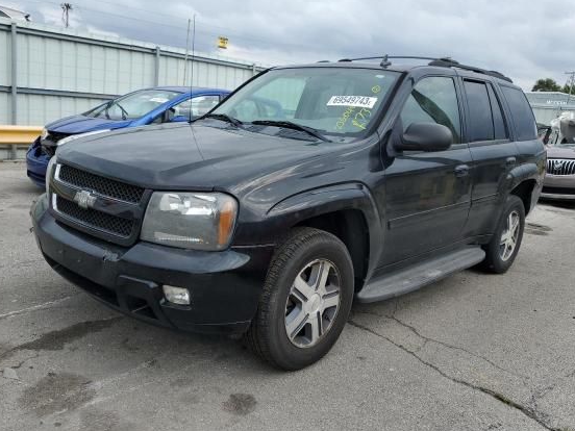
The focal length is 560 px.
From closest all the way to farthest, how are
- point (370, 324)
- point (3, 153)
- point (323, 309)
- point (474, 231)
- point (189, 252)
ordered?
point (189, 252) → point (323, 309) → point (370, 324) → point (474, 231) → point (3, 153)

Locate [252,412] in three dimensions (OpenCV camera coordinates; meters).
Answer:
(-0.18, 1.00, 2.85)

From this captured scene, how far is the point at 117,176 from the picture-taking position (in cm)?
295

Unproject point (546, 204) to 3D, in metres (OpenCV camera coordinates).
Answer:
(5.05, -0.21, 11.16)

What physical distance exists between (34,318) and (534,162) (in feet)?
15.5

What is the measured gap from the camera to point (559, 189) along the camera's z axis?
34.8 ft

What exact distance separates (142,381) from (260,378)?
66cm

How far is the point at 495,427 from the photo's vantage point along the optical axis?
291 cm

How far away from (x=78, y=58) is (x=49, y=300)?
32.2ft

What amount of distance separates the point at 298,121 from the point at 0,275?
268cm

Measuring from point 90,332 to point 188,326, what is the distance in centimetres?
104

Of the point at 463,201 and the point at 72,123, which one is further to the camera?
the point at 72,123

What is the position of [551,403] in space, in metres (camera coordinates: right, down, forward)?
(1.47, 1.05, 3.20)

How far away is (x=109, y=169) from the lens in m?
3.01

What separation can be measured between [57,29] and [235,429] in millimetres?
11354

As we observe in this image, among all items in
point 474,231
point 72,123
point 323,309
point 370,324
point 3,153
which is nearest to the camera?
point 323,309

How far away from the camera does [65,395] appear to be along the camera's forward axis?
283 cm

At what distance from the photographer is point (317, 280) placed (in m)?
3.27

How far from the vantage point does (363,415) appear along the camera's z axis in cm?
292

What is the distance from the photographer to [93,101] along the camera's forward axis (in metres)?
12.9

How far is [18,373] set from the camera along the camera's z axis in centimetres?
299

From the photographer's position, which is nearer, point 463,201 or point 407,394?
point 407,394

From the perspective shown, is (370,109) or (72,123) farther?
(72,123)
